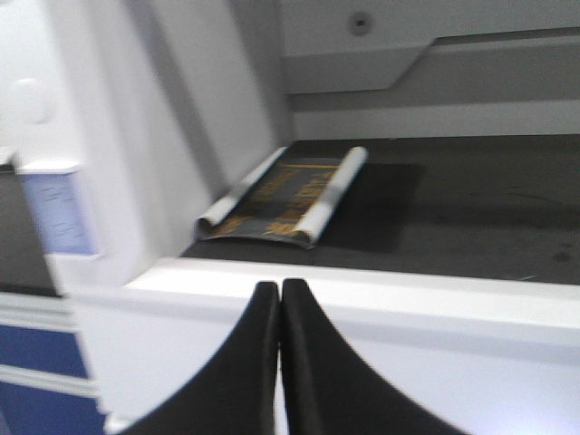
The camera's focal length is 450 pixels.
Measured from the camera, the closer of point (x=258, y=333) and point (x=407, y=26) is point (x=258, y=333).
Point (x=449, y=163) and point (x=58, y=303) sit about 77.2 cm from each other.
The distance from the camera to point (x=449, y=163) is 91.2 cm.
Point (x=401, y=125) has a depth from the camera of 113.3 cm.
